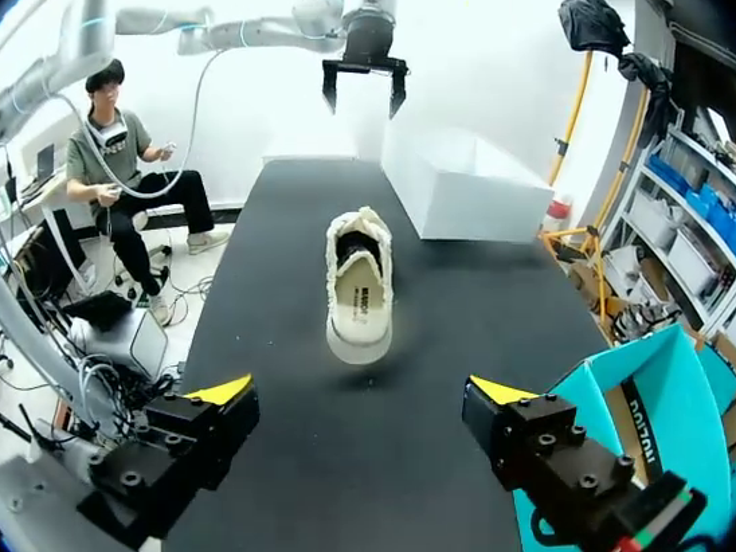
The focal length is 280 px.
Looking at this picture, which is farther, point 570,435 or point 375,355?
point 375,355

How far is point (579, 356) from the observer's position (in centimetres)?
34.8

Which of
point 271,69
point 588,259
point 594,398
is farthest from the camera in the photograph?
point 588,259

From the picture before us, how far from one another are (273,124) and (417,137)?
106.6 cm

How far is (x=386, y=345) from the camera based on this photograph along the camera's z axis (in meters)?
0.329

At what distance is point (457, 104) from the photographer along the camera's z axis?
4.445 feet

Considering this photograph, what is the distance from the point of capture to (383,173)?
0.743 m

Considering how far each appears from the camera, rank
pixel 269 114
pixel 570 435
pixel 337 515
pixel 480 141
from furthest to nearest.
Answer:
pixel 269 114 > pixel 480 141 > pixel 337 515 > pixel 570 435

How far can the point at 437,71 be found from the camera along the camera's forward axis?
1226mm

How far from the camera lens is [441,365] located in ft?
1.079

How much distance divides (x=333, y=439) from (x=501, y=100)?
5.964 feet

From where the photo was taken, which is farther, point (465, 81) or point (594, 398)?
point (465, 81)

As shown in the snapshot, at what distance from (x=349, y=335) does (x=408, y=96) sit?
150.5 cm

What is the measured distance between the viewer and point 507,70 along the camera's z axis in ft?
3.848

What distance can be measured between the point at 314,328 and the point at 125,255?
3.717 ft

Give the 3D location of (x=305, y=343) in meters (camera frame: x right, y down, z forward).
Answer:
(-0.077, 0.082, 0.334)

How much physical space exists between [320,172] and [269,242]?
0.327 m

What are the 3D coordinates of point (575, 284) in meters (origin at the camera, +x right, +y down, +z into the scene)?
(1.548, 0.048, 1.695)

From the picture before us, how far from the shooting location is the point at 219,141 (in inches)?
55.45

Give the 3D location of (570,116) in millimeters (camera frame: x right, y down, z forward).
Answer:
(1342, -1072, 1290)

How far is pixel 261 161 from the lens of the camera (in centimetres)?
154.9

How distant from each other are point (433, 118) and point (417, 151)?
116.4 cm

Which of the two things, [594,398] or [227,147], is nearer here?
[594,398]
